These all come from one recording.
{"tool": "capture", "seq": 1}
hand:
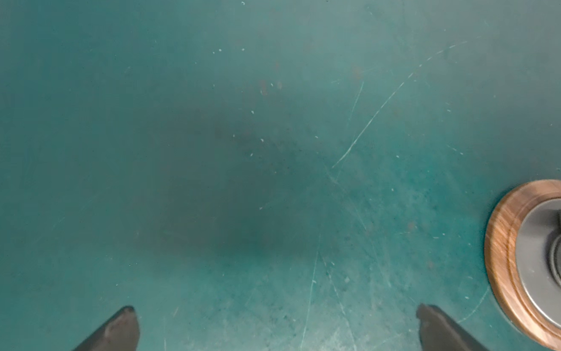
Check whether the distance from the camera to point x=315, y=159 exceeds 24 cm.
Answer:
No
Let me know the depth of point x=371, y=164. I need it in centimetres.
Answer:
Roughly 17.6 cm
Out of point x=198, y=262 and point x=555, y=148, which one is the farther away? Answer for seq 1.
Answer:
Point x=555, y=148
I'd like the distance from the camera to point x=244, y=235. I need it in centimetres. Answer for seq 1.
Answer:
Roughly 16.3 cm
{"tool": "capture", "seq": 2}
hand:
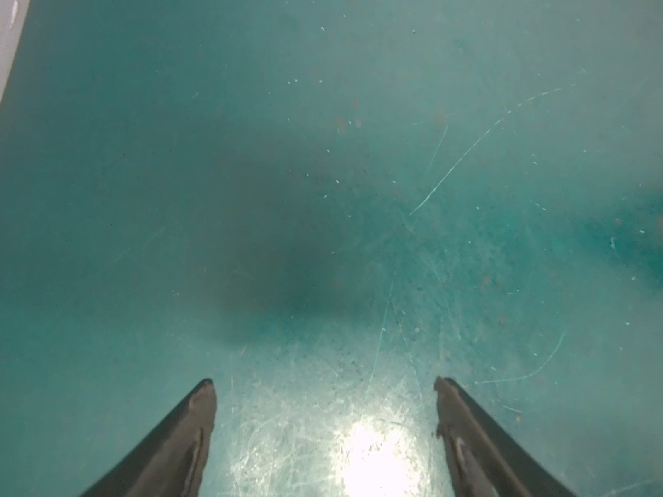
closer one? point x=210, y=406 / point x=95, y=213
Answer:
Point x=210, y=406
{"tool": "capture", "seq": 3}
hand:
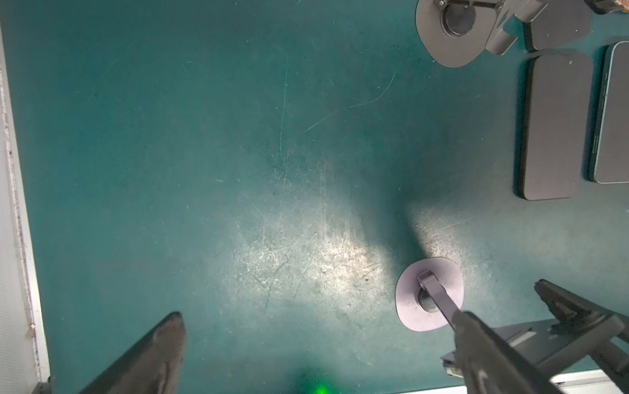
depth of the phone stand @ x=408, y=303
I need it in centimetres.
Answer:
Roughly 32.3 cm
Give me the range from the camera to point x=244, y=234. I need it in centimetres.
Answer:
Roughly 28.4 cm
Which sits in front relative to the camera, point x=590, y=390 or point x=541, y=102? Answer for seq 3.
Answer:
Point x=541, y=102
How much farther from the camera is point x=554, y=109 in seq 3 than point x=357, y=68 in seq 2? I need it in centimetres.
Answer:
12.4 cm
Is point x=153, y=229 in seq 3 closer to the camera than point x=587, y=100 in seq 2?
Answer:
No
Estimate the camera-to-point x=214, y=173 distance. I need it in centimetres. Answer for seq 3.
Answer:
Roughly 26.7 cm
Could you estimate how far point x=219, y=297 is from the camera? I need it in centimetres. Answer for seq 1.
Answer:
Roughly 15.7 cm
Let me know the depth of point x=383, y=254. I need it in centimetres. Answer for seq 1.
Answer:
Roughly 16.8 cm
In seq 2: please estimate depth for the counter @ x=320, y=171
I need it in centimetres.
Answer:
Roughly 16.2 cm
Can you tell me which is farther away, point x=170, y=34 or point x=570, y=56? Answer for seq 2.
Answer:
Point x=570, y=56
